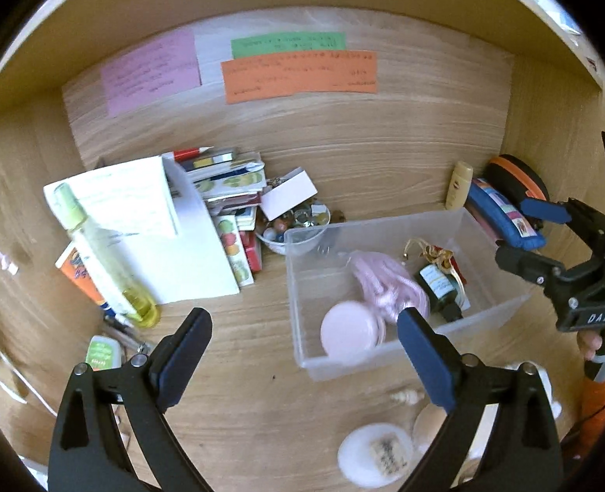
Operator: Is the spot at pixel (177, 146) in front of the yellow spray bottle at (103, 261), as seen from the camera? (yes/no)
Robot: no
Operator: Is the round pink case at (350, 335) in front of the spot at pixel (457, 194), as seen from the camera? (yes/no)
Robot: yes
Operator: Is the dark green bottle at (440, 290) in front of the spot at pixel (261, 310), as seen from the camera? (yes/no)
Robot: yes
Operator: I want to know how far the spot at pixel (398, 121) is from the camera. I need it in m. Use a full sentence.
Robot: Relative to the camera, the spot at pixel (398, 121) sits at a depth of 0.315 metres.
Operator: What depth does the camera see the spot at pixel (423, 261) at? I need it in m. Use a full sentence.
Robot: The range from the camera to the spot at pixel (423, 261) is 0.268 metres.
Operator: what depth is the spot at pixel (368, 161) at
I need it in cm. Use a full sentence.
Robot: Seen from the camera, the spot at pixel (368, 161) lies at a depth of 35.6 centimetres.
